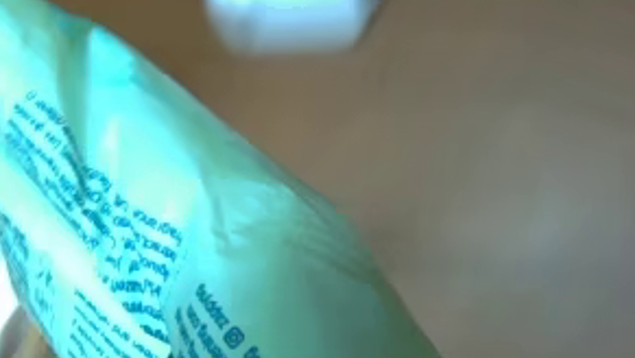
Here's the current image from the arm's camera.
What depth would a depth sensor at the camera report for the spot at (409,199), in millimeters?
The spot at (409,199) sits about 414 millimetres away.
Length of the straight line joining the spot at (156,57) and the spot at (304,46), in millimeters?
Best guess: 103 millimetres.
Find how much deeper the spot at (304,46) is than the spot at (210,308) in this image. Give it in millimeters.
Looks like 370 millimetres.
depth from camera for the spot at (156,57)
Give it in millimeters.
The spot at (156,57) sits about 467 millimetres away.
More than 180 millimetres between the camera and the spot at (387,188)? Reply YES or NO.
YES
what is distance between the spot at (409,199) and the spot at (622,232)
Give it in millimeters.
111 millimetres
